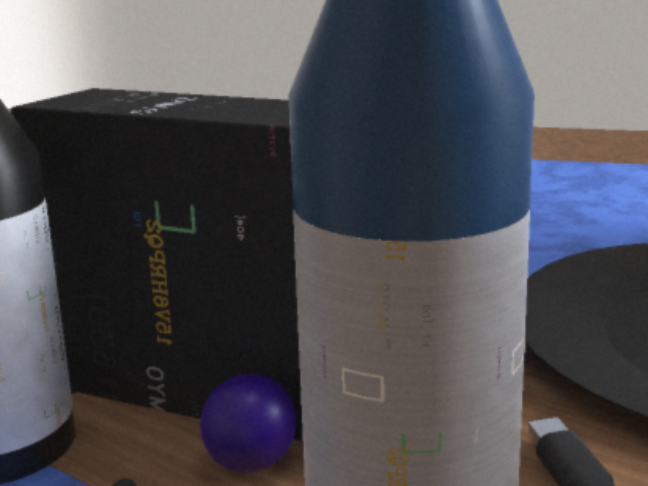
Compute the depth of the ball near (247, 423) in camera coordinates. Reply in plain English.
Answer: The camera is 36.4 cm from the ball near (247, 423).
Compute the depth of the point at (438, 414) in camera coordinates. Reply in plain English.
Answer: The camera is 24.8 cm from the point at (438, 414).
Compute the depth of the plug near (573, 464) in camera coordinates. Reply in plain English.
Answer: The camera is 35.3 cm from the plug near (573, 464).
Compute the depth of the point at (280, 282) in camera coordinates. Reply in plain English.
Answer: The camera is 38.1 cm from the point at (280, 282).
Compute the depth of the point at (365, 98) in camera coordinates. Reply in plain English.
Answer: The camera is 22.0 cm from the point at (365, 98).
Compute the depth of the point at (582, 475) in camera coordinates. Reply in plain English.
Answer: The camera is 34.5 cm from the point at (582, 475).
